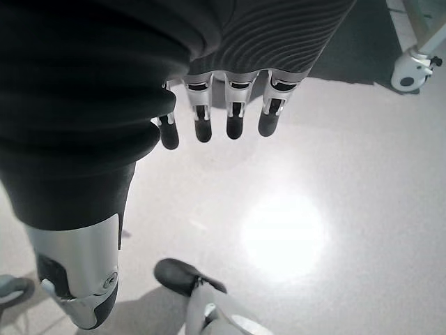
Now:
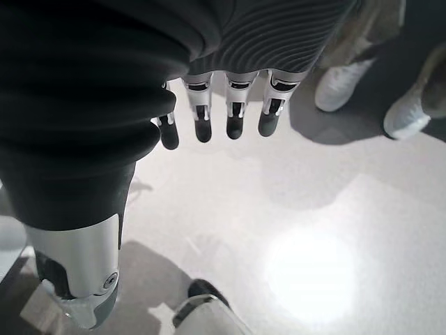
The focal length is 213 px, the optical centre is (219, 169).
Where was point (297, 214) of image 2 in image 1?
[229, 171]
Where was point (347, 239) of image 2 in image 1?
[274, 175]
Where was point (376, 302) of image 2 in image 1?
[312, 213]
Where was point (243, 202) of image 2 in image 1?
[181, 178]
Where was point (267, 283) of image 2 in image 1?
[225, 236]
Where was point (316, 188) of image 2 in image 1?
[237, 145]
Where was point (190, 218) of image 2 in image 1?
[138, 211]
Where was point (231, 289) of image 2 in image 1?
[196, 256]
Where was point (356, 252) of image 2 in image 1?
[284, 182]
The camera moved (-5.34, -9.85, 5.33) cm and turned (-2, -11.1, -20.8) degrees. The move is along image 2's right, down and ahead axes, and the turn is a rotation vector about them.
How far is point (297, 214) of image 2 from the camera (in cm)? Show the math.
Match in image 1: (229, 171)
Lens distortion: small
With the camera's turn undone = (229, 171) rotated by (2, 11.1, 20.8) degrees = (270, 175)
Parallax in y = 175 - 214 = -39 px
Pixels from centre = 175 - 169 = 6 px
Depth = (focal length · move down - pixels from centre · move ahead) / parallax = (213 · (-9.85) - 6 · 5.33) / (-39) = (-2098.05 - 31.98) / (-39) = -2130.03 / (-39) = 54.6 cm
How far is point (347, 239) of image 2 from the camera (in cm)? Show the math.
Match in image 1: (274, 175)
Lens distortion: small
With the camera's turn undone = (274, 175) rotated by (2, 11.1, 20.8) degrees = (315, 196)
Parallax in y = 196 - 239 = -43 px
Pixels from centre = 196 - 169 = 27 px
Depth = (focal length · move down - pixels from centre · move ahead) / parallax = (213 · (-9.85) - 27 · 5.33) / (-43) = (-2098.05 - 143.91) / (-43) = -2241.96 / (-43) = 52.1 cm
